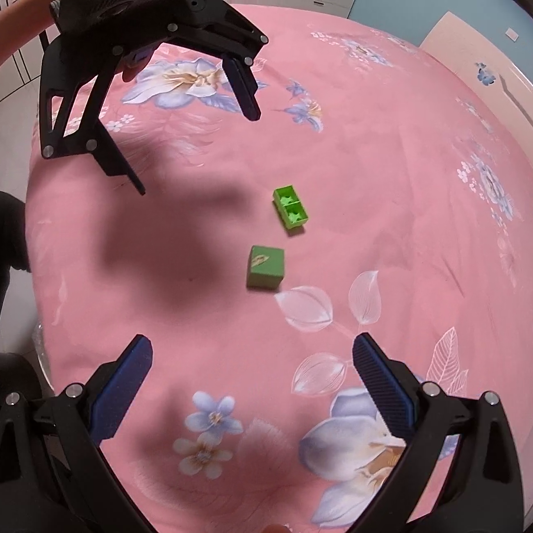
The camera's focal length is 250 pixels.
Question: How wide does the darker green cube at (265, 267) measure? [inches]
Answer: 1.3 in

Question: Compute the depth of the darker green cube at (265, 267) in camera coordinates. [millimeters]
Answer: 215 mm

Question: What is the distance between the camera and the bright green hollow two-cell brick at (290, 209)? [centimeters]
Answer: 25.6 cm

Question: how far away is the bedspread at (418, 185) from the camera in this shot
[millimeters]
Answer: 320 mm

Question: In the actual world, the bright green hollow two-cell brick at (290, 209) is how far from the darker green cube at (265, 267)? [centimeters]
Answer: 7.8 cm

